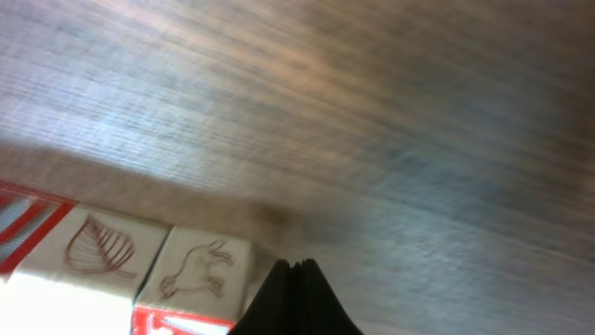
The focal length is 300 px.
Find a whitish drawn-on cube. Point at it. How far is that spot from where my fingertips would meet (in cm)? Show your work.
Where the fingertips would meet: pixel (295, 275), depth ≈ 9.5 cm
Whitish drawn-on cube: pixel (191, 298), depth ≈ 8.6 cm
Forward = object depth - fingertip depth = 8.6 - 9.5 = -0.9 cm
Right of the fingertips ≈ -3.0 cm
Down from the fingertips ≈ 0.3 cm
Distance = sqrt(forward^2 + right^2 + down^2) = sqrt((-0.9)^2 + (-3.0)^2 + 0.3^2) = 3.1 cm
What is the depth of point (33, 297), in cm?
7.8
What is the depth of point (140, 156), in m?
0.089
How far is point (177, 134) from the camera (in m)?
0.085
